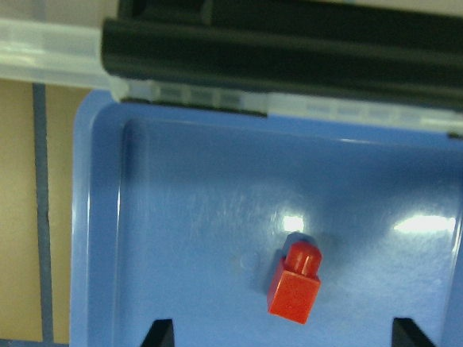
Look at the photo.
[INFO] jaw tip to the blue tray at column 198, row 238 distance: 16 cm
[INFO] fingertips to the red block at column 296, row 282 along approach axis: 12 cm
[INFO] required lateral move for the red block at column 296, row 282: right
